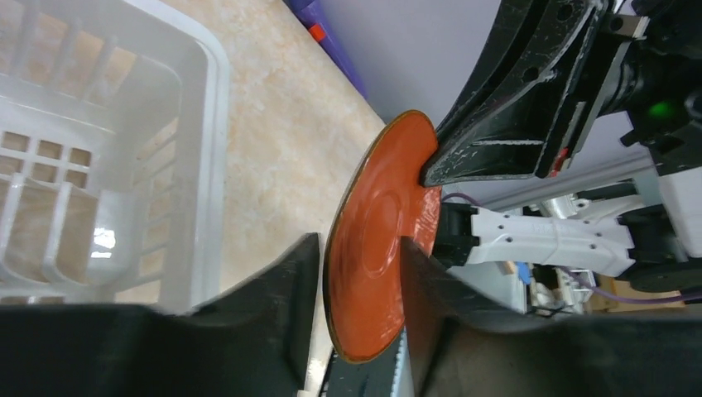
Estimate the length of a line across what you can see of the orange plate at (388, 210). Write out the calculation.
Real size ≈ 11.6 cm
Opposite edges: (338, 353), (427, 117)
Size in the image = sqrt((427 - 338)^2 + (353 - 117)^2) = 252 px
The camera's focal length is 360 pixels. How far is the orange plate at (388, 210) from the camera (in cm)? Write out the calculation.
Depth = focal length * real size / size in the image = 360 * 11.6 / 252 = 16.6 cm
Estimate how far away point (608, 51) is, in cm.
19.0
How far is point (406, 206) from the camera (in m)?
0.19
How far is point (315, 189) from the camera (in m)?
0.51
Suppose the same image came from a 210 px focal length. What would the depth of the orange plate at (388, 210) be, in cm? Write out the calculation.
Depth = focal length * real size / size in the image = 210 * 11.6 / 252 = 9.7 cm
